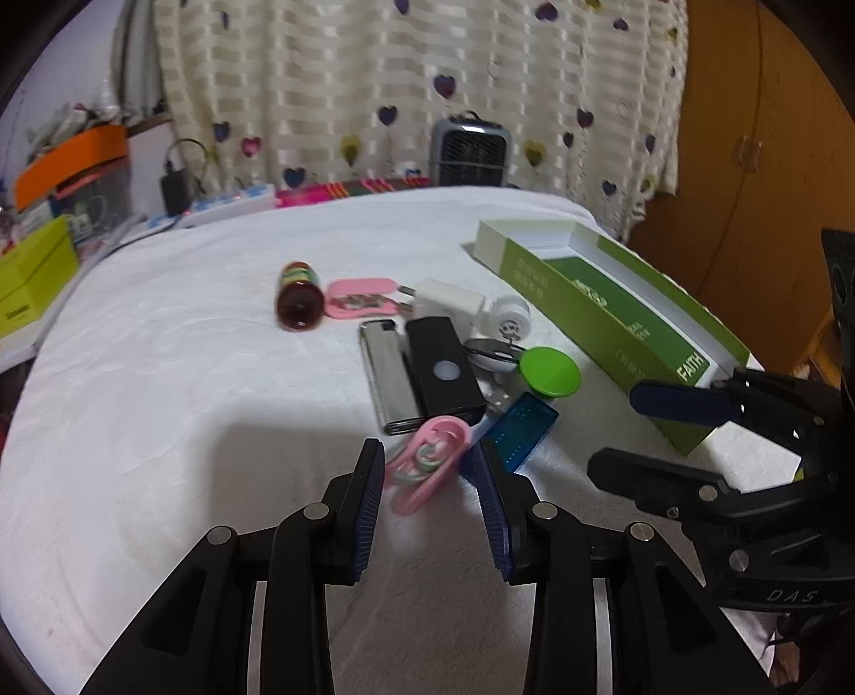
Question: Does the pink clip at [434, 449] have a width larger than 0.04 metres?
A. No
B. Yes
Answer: A. No

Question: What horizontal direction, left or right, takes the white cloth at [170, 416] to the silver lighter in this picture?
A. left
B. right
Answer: B. right

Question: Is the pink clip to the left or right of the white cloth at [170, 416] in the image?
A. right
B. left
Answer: A. right

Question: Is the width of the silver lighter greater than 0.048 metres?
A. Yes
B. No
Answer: B. No

